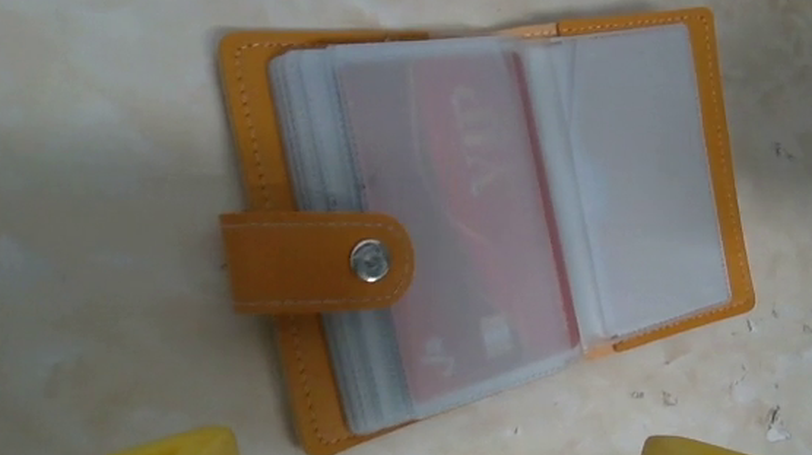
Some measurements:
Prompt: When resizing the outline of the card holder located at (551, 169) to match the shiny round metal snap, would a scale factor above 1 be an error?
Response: yes

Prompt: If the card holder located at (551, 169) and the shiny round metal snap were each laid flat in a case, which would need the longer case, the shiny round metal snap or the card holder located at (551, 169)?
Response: the card holder

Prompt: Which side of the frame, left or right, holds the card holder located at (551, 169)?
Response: right

